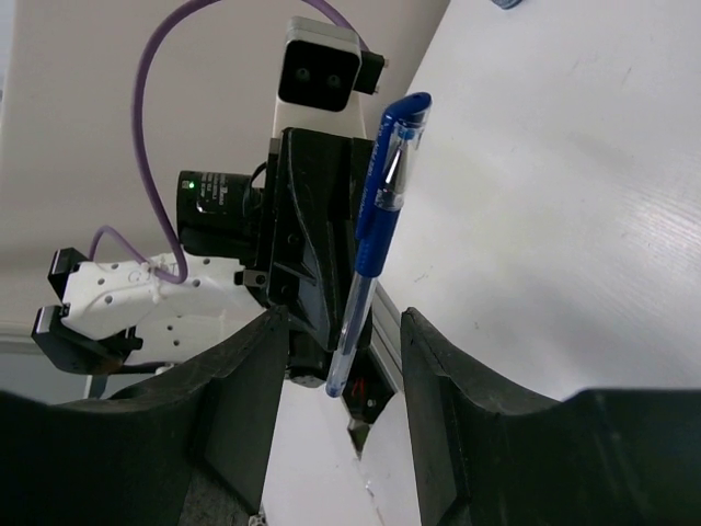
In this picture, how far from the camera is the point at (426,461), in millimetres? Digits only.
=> 93
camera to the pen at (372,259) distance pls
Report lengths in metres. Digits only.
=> 0.143
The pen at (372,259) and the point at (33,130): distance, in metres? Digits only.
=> 0.698
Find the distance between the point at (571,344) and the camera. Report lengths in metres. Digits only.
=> 0.399
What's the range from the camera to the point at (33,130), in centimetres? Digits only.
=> 61.6
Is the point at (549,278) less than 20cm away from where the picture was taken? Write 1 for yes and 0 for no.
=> 0
